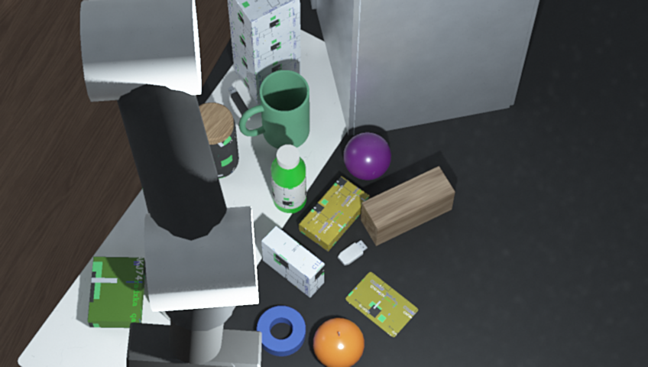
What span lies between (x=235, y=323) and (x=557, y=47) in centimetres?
64.1

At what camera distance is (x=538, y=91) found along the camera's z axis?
7.020ft

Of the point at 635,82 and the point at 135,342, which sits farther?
the point at 635,82

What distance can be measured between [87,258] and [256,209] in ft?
2.78

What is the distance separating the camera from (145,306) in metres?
1.99

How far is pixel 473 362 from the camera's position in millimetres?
1954

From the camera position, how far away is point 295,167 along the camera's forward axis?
1950 millimetres

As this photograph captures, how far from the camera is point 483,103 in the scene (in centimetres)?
209.8

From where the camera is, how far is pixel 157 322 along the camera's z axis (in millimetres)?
1975

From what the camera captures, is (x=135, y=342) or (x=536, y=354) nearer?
(x=135, y=342)

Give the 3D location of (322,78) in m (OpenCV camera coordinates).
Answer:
(-0.002, -0.154, 2.145)

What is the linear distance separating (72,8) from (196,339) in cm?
177.3

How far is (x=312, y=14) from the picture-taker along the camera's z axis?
7.208 feet

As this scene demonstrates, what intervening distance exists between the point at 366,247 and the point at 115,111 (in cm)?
107.6

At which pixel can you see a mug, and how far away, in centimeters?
(282, 98), 208.9 centimeters

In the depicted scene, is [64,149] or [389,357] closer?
[389,357]

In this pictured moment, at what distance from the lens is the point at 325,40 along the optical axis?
216.4cm

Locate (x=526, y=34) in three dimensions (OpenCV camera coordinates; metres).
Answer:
(0.270, -0.198, 1.949)
